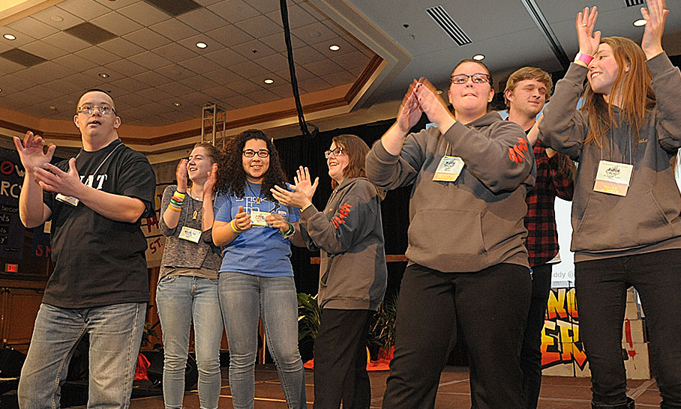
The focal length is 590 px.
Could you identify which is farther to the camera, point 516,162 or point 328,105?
point 328,105

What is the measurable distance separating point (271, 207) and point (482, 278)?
50.0 inches

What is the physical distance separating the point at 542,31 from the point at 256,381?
4.29 m

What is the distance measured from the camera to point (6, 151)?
9.05m

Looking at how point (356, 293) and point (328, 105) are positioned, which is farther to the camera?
point (328, 105)

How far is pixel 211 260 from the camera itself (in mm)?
2713

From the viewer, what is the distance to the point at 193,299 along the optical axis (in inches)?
105

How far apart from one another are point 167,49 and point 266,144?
463cm

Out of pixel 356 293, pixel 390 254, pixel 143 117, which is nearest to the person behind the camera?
pixel 356 293

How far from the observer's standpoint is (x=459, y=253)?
5.02 ft

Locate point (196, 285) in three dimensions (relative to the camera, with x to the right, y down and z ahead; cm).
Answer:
(-65, 36, 266)

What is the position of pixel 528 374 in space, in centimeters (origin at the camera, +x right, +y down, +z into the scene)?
(73, 66, 230)

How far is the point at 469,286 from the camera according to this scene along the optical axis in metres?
1.53

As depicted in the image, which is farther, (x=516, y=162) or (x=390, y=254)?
(x=390, y=254)

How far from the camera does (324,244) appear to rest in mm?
2210

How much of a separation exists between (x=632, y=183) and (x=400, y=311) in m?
0.76

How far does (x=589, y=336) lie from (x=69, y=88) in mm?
7906

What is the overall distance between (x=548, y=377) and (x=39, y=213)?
4.58 m

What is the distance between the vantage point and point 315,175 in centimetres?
867

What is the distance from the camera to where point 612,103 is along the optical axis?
1.79m

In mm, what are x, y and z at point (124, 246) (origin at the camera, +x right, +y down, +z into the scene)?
(-713, 140, 1943)

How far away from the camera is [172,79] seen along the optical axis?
24.9 ft

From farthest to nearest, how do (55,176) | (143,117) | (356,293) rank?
(143,117) > (356,293) > (55,176)
